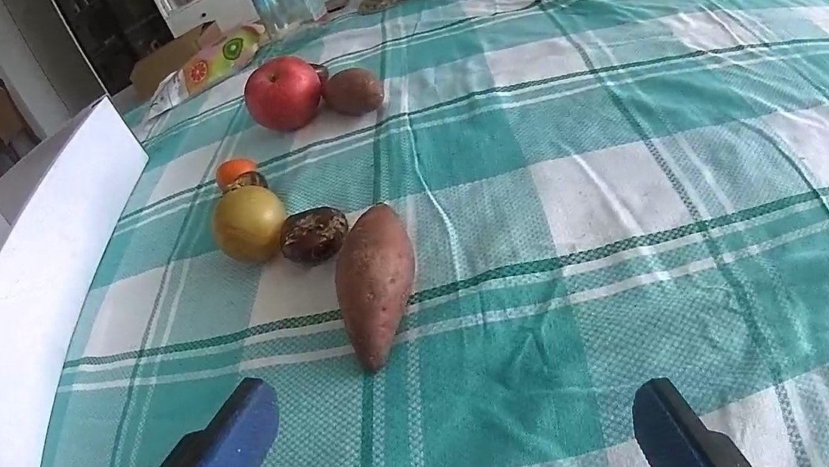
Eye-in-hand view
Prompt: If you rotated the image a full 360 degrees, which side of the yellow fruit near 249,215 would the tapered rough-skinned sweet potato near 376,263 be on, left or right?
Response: right

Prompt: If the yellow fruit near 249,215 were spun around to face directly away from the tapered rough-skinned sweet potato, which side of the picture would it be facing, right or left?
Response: left

